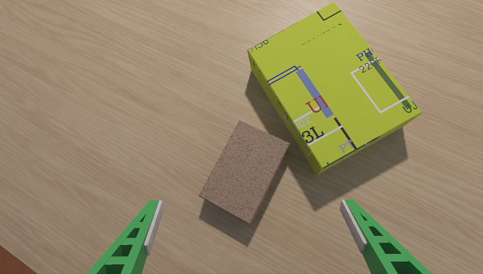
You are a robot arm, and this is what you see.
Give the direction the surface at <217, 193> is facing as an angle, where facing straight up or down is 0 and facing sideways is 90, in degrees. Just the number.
0
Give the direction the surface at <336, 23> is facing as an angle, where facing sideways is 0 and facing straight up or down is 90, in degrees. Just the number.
90
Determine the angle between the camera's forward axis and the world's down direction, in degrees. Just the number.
16
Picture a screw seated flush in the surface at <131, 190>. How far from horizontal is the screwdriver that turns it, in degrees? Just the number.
90
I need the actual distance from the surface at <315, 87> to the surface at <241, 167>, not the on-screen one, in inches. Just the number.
3
